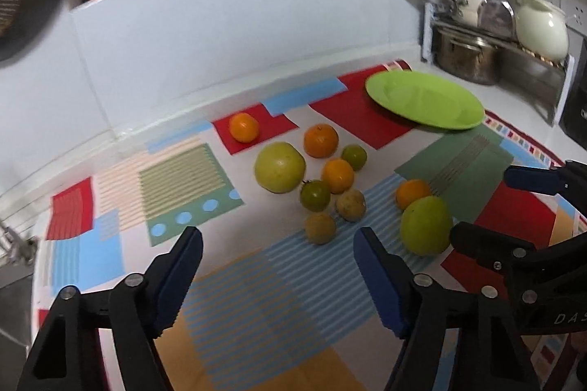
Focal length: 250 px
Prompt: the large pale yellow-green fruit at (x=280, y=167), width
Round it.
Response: 5 cm or so.

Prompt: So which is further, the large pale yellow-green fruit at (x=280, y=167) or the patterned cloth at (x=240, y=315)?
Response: The large pale yellow-green fruit, it's more distant.

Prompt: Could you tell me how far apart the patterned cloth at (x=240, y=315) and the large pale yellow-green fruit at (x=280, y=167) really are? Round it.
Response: 14 cm

